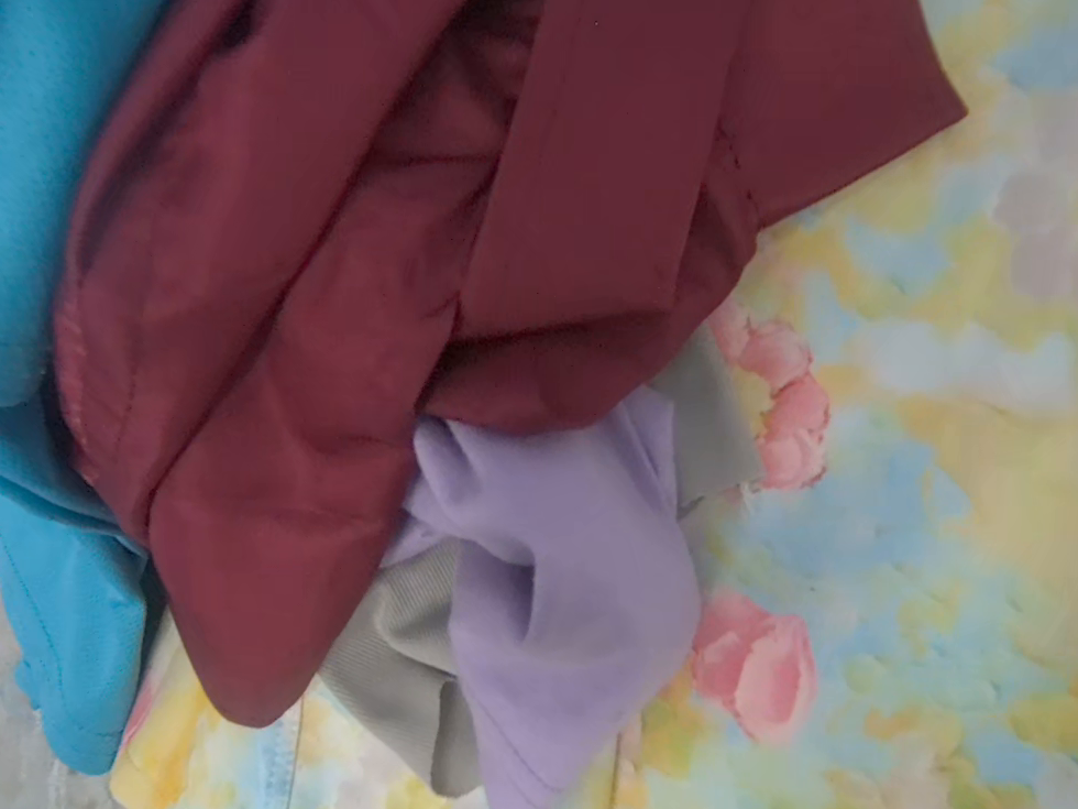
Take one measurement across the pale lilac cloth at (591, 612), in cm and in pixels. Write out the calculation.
Physical size ≈ 5.4 cm
Opposite edges: (450, 632), (698, 598)
Size in pixels = √((698 − 450)² + (632 − 598)²) = 250 px
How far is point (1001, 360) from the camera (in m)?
0.16
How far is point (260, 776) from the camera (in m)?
0.21
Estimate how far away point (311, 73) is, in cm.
11.0
